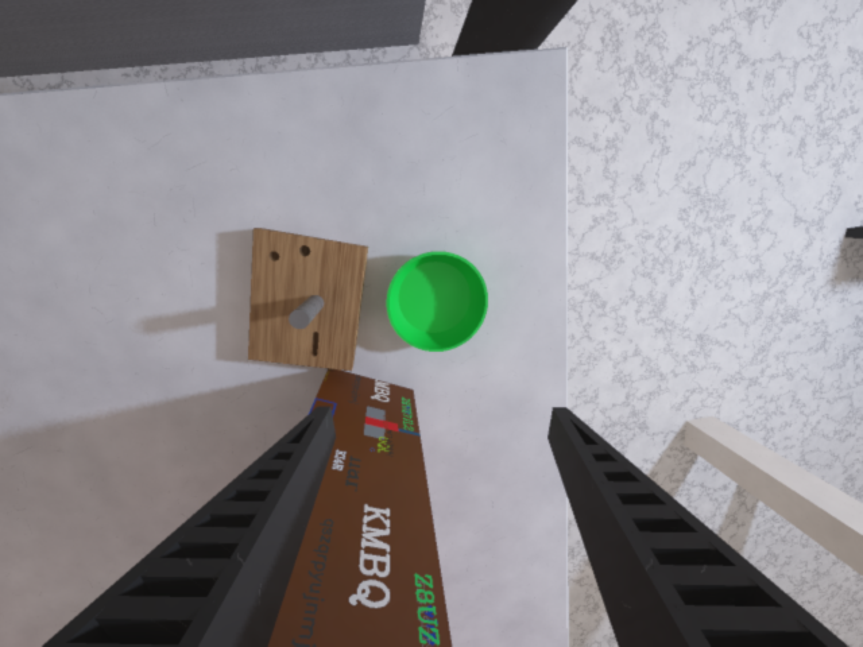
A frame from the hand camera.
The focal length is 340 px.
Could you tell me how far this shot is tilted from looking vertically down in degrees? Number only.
17
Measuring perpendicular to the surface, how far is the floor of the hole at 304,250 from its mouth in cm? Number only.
0.9
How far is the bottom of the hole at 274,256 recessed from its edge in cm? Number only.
0.7
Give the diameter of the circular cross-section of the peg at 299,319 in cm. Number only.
1.2
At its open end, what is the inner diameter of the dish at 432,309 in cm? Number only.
7.2
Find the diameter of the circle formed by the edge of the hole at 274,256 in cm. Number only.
0.7
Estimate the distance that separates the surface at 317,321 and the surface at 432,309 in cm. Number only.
8.9
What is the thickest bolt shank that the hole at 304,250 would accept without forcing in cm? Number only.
0.8
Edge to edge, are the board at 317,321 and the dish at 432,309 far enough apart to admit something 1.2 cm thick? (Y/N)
Y
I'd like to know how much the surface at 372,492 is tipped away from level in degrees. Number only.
90
